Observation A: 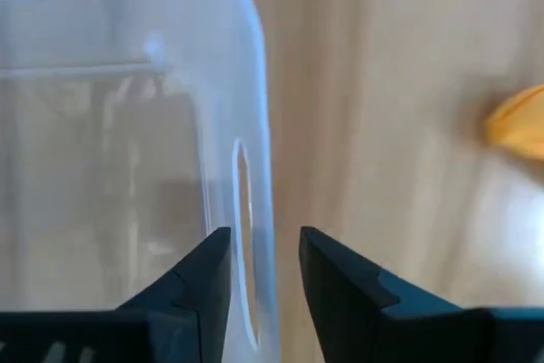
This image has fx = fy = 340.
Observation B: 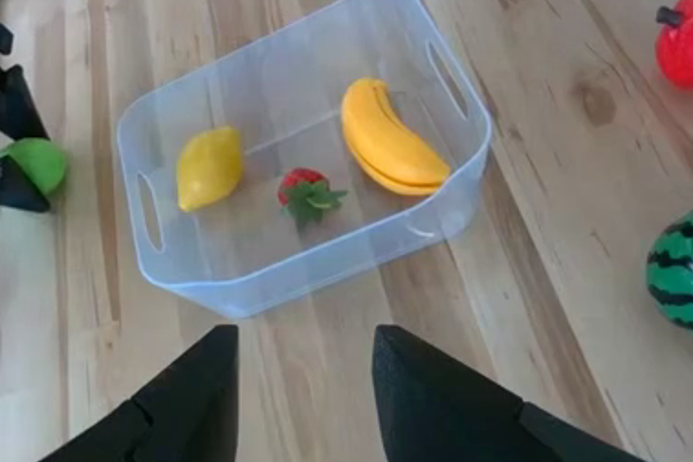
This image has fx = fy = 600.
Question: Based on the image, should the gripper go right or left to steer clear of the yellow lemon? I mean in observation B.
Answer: Right.

